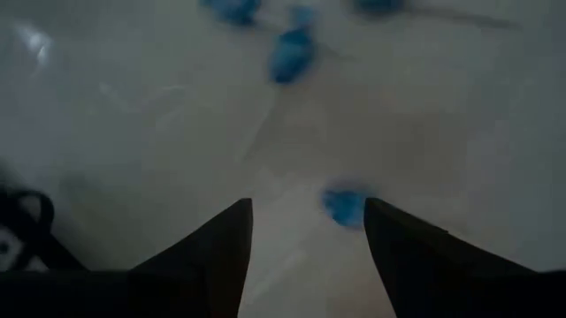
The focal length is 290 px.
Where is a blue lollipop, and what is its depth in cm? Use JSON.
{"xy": [343, 205], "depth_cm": 17.1}
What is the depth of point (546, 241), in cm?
15.2
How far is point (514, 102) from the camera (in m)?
0.14
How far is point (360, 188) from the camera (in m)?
0.17
